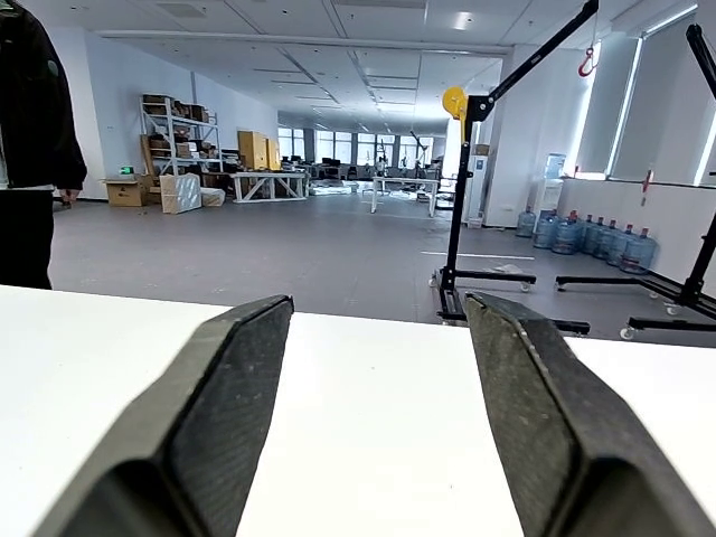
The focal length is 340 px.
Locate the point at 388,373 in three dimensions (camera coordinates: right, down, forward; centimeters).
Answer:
(2.4, 10.0, 38.4)

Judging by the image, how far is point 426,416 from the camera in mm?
320

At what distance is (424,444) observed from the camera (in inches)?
11.34

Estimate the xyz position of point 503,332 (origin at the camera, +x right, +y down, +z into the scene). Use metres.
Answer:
(0.030, 0.010, 0.074)

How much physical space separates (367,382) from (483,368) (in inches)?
11.54

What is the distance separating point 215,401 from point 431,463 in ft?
0.830

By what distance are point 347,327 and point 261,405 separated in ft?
1.322

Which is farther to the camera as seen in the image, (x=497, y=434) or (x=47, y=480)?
(x=47, y=480)

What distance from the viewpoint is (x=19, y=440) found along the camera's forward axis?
0.888ft

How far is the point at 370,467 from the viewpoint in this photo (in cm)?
26.5

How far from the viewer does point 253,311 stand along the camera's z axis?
80 mm

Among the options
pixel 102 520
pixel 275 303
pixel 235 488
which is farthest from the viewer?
pixel 275 303

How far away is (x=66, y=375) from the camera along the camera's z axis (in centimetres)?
35.7

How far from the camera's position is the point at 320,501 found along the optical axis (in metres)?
0.236

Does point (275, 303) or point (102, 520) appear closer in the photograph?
point (102, 520)

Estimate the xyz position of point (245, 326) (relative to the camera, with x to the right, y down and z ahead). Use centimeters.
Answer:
(-2.6, 0.9, 7.3)

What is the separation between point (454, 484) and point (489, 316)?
223 millimetres

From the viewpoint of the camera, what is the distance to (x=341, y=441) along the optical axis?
0.287 m

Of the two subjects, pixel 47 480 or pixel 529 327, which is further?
pixel 47 480

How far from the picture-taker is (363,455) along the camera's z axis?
0.274m

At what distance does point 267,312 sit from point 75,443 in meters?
0.309

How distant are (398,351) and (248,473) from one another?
0.361m

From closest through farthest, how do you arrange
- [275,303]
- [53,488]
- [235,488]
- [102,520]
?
[102,520] < [235,488] < [275,303] < [53,488]
